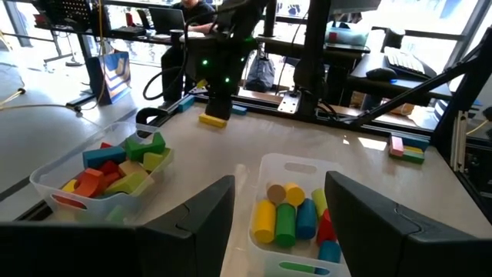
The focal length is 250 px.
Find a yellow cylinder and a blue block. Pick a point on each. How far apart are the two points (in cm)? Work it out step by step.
Yellow cylinder: pixel (265, 215), depth ≈ 37.5 cm
Blue block: pixel (96, 157), depth ≈ 40.1 cm
Gap across the image ≈ 28.5 cm
Depth gap = 40.1 - 37.5 = 2.6 cm
Total distance = √(gap across the image² + depth gap²) = √(28.5² + 2.6²) = 28.6 cm
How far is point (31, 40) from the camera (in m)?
3.496
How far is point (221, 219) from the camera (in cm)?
7.9
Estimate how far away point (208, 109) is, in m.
0.527
